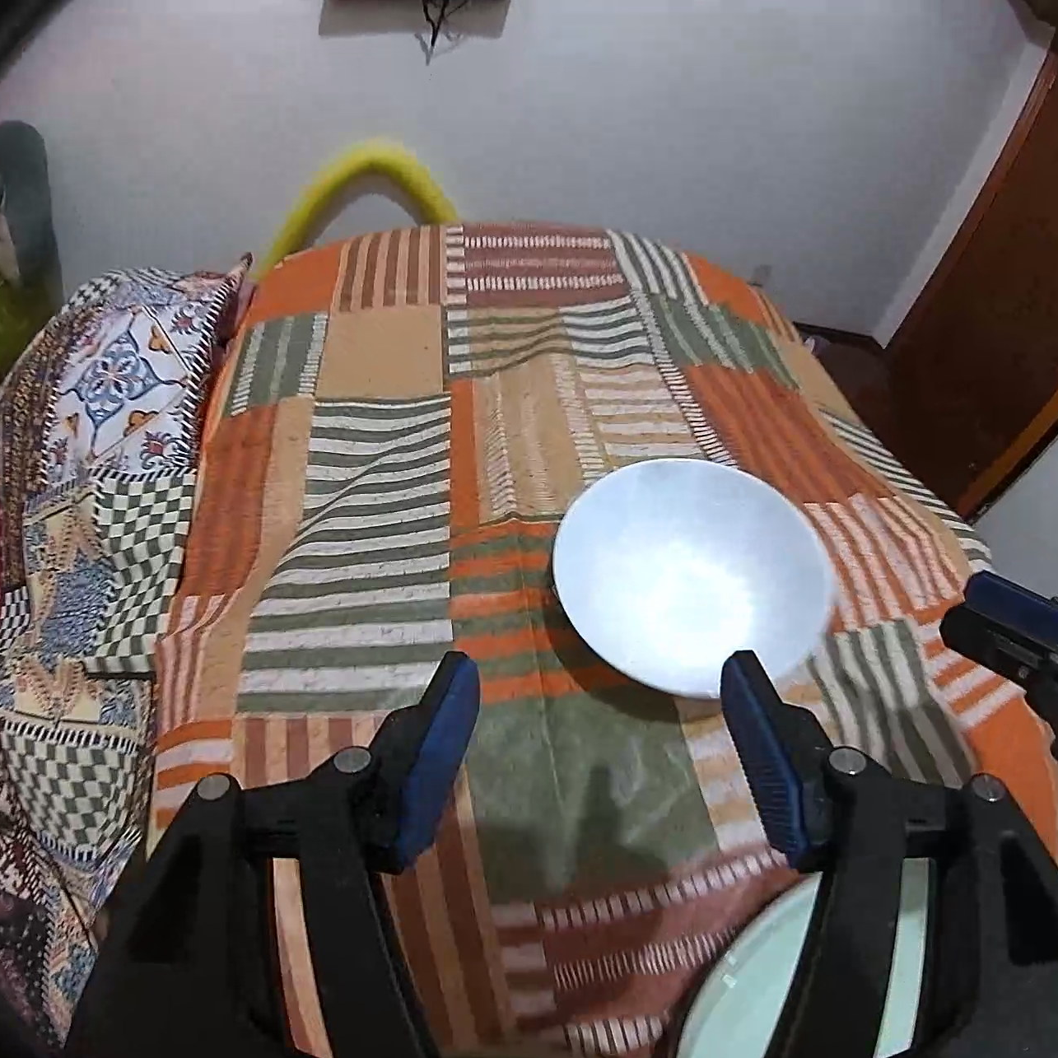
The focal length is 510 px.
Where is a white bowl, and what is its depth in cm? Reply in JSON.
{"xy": [695, 571], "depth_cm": 30.3}
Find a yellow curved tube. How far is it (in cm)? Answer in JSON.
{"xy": [377, 158], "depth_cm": 85.0}
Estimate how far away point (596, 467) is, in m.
0.353
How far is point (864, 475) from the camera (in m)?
0.423
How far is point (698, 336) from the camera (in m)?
0.506
